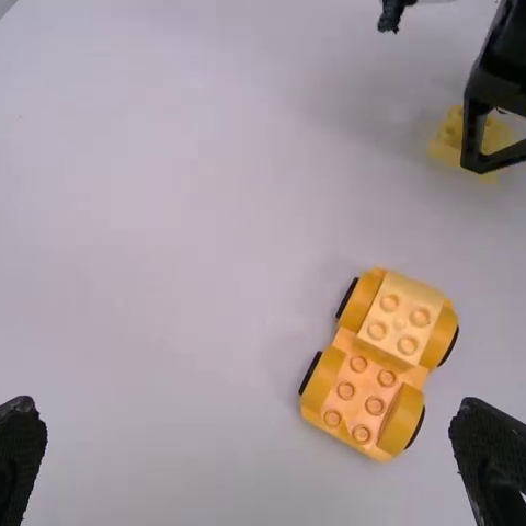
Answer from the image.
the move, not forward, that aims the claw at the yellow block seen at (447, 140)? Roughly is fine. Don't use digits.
thirteen centimetres right / two centimetres up
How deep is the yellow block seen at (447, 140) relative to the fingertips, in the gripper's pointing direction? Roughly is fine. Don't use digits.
twenty-two centimetres
